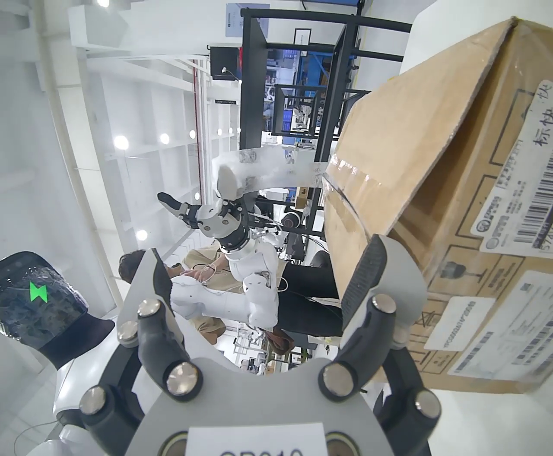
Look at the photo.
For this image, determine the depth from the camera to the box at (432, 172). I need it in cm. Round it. Around 12 cm
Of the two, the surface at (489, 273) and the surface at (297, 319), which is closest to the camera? The surface at (489, 273)
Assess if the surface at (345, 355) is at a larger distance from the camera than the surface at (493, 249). No
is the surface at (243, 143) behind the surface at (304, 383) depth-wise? Yes
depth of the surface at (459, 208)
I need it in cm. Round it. Around 10 cm
